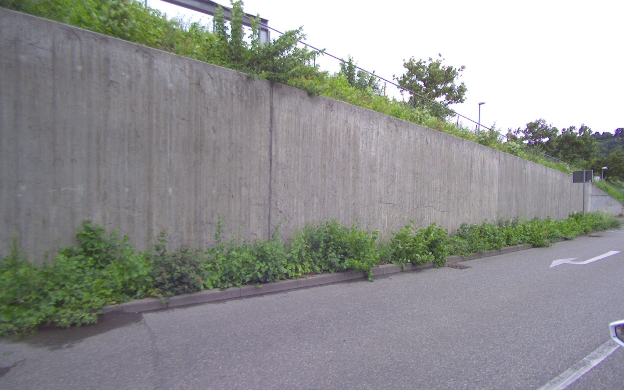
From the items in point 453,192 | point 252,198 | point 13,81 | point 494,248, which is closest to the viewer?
point 13,81

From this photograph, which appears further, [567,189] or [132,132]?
[567,189]

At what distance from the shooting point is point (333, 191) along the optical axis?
7588 millimetres

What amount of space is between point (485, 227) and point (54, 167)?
33.8 ft

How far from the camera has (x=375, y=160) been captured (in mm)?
8279

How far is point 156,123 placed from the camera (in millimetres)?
5424

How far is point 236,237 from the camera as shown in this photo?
5648mm

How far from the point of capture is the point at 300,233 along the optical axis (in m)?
5.57

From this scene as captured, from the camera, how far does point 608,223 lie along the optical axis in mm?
18334

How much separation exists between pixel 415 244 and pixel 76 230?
20.4 feet

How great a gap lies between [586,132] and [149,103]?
151 ft

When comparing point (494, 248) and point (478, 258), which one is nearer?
point (478, 258)

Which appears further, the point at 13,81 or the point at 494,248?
the point at 494,248

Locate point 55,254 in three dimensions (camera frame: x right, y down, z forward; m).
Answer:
(-3.81, 0.81, 4.70)

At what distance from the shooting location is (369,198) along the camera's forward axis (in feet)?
27.1

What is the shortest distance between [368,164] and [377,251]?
253cm

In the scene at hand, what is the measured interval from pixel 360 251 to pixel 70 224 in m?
4.90

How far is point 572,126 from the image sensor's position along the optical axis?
36517 mm

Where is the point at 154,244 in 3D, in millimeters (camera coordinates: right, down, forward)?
(-2309, 660, 4618)

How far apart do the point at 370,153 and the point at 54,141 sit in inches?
250

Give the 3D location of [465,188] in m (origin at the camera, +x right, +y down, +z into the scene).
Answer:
(5.20, -0.30, 11.00)

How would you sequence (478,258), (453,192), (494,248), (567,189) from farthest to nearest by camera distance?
(567,189)
(453,192)
(494,248)
(478,258)

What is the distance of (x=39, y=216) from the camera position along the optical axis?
15.4 ft
